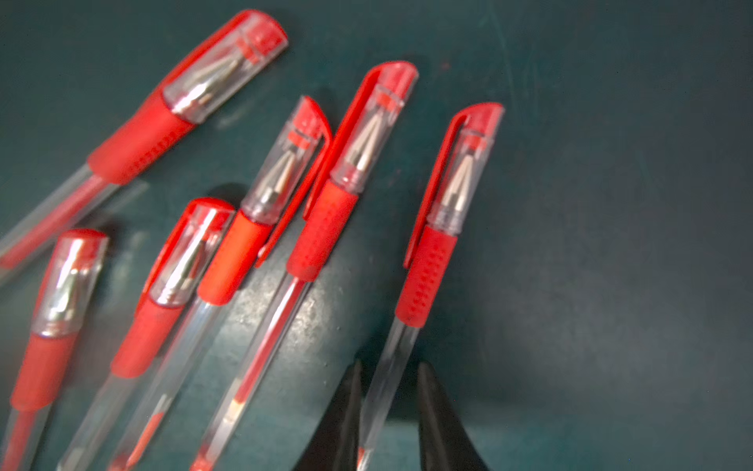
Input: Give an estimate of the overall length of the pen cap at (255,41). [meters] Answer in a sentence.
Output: Lengthwise, the pen cap at (255,41) comes in at around 0.036 m.
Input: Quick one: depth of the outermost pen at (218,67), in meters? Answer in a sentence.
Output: The depth of the outermost pen at (218,67) is 0.072 m.
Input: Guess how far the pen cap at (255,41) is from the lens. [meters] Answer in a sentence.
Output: Looking through the camera, the pen cap at (255,41) is about 0.072 m away.
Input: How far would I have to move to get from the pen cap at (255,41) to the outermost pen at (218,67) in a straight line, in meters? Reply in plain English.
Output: Straight-line distance, the pen cap at (255,41) to the outermost pen at (218,67): 0.012 m.
